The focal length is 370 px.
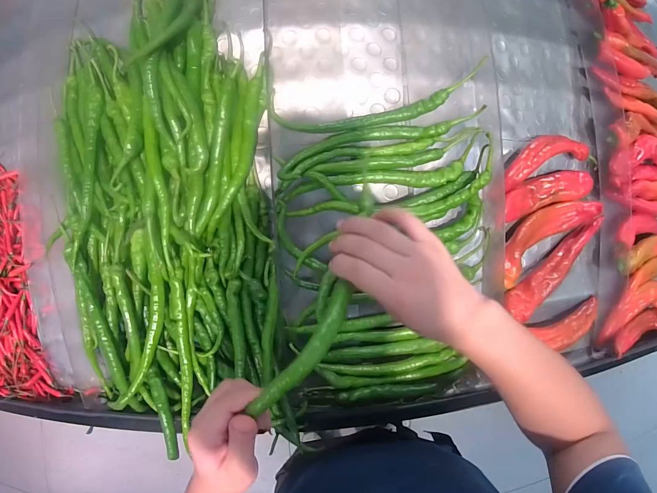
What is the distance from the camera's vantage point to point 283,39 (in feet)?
1.48

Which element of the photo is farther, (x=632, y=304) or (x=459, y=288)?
(x=632, y=304)

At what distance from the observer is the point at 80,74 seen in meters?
0.41

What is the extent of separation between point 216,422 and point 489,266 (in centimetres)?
40.3

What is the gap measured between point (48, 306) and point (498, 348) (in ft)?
2.11

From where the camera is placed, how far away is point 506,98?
19.37 inches

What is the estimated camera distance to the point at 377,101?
1.588 feet

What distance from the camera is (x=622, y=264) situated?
1.515ft

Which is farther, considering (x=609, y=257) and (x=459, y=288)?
(x=609, y=257)

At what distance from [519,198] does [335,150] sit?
0.28 m

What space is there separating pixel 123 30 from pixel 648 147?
2.903ft

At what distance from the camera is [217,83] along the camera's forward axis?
0.43 meters

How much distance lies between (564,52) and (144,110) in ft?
2.13

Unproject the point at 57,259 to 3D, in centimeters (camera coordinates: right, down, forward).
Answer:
(-46.3, 1.7, 51.5)

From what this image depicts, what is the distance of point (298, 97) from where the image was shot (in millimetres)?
468

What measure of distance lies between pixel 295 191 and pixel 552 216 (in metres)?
0.38

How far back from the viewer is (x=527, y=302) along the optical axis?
46.5 cm

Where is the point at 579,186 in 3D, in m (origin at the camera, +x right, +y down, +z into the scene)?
(0.395, -0.100, 0.486)

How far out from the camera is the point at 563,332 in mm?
496

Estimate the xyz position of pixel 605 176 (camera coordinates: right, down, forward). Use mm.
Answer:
(454, -121, 482)
